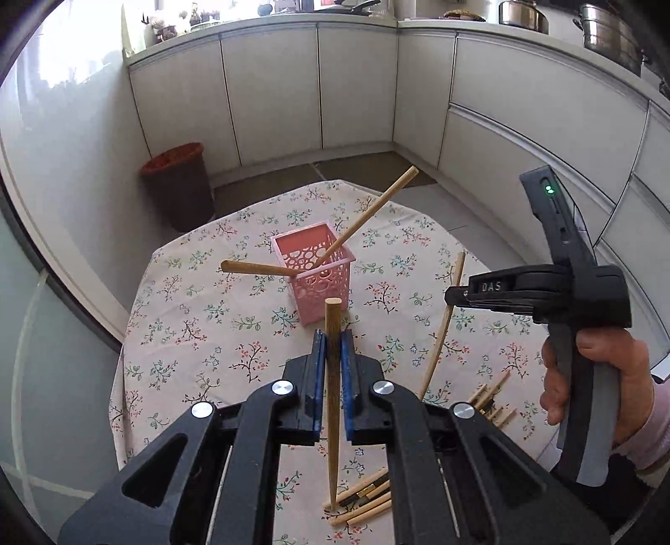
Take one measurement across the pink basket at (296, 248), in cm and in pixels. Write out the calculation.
Real span ≈ 7.5 cm
Edge pixels: (288, 281), (353, 256)
Span in the image = √((353 - 288)² + (281 - 256)²) = 70 px
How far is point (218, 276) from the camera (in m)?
0.40
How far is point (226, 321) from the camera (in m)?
0.34
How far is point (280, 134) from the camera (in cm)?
104.0
